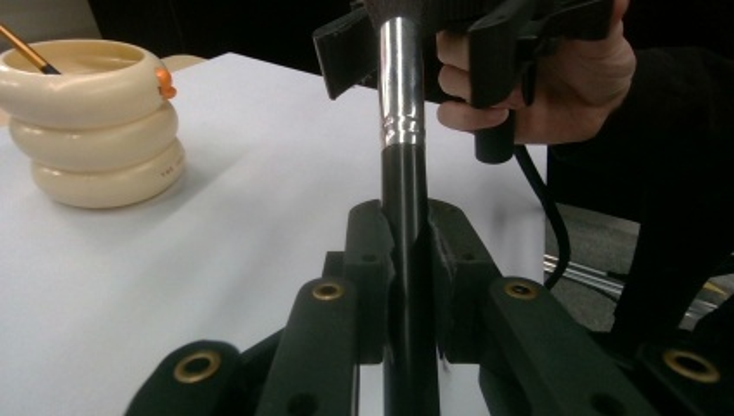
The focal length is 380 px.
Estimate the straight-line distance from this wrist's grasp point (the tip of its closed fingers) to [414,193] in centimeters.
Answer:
2.8

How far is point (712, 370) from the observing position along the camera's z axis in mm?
53

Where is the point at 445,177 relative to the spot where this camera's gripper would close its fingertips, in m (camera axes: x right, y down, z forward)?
(0.069, -0.039, 0.265)

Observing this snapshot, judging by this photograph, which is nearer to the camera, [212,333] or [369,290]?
[369,290]

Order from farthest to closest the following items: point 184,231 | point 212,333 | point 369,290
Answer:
1. point 184,231
2. point 212,333
3. point 369,290

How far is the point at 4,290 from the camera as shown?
0.714 ft

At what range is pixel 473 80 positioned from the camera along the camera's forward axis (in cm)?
11.4

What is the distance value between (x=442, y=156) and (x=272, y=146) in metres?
0.182

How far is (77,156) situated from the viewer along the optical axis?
0.818 ft

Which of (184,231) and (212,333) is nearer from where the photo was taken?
(212,333)

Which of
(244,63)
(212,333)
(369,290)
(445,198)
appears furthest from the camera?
(244,63)

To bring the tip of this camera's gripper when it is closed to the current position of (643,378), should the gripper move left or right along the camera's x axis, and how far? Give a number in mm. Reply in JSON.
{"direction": "right", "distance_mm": 30}

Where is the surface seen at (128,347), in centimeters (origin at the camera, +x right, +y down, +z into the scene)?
(-12.7, 7.4, 19.9)

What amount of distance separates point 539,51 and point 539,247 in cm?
21.1

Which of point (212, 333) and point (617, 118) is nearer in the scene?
point (212, 333)

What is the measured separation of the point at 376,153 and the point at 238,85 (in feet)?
0.779

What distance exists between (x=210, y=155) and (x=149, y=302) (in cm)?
17.5

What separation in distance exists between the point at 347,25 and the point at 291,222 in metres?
0.177

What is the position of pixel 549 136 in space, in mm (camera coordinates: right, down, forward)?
(120, -48, 247)

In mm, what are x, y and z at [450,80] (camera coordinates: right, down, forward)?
(49, -74, 218)

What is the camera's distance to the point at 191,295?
0.230m

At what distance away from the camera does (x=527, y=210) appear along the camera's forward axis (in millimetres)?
351

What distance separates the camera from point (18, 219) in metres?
0.263

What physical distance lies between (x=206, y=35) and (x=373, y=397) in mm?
1422

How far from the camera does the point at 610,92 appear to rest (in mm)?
217

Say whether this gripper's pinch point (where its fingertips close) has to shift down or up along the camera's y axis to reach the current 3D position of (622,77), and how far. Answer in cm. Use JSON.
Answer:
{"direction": "up", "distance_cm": 8.0}

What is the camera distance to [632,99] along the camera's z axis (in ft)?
0.807
